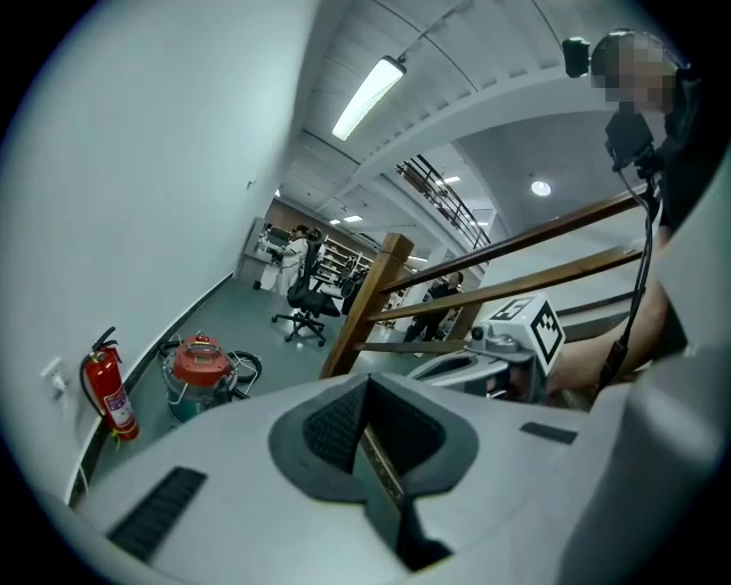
Prompt: How much farther from the camera is point x=468, y=203 than point x=449, y=237?
Response: 3.4 ft

Prompt: How much farther from the camera is point x=276, y=296 than point x=239, y=294?
Response: 1.9 ft

Prompt: How much farther from the camera is point x=238, y=331 than point x=377, y=318?
Response: 0.9 ft

